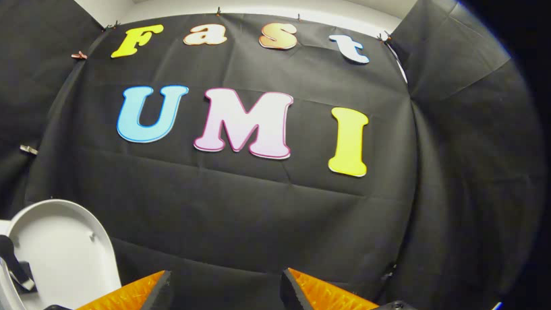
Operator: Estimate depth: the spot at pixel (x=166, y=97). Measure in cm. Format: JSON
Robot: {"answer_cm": 87.4}
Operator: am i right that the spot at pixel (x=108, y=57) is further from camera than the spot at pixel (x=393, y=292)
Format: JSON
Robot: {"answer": true}
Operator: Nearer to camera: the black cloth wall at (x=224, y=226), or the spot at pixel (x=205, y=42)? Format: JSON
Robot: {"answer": "black cloth wall at (x=224, y=226)"}
